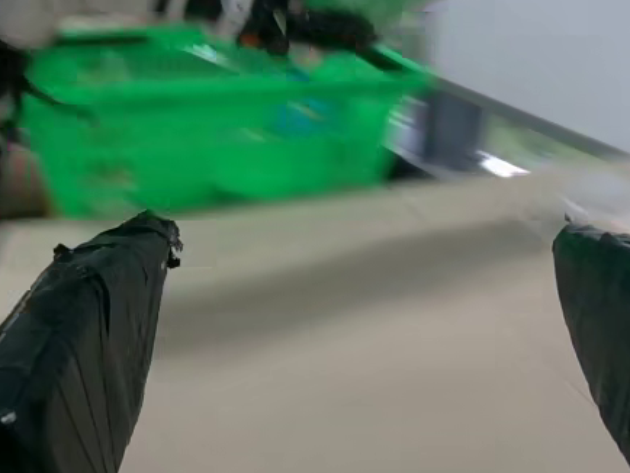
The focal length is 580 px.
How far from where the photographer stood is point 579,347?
0.10 m

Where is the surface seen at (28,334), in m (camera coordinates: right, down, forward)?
(-0.031, 0.011, 0.063)

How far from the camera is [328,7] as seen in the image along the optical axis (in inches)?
13.63

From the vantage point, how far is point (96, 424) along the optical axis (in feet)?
0.23

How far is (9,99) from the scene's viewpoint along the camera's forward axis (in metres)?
0.32

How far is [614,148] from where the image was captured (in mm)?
788

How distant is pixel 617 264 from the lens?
0.08 metres

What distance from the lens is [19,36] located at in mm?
288

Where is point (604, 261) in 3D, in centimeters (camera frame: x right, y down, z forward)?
(4.3, 0.4, 8.6)

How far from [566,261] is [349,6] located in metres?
0.29

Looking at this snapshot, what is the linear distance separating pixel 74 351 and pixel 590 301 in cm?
7.4

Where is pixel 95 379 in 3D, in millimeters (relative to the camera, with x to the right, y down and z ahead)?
(-26, 17, 69)

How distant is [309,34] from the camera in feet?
1.18

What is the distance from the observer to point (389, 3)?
0.35 m
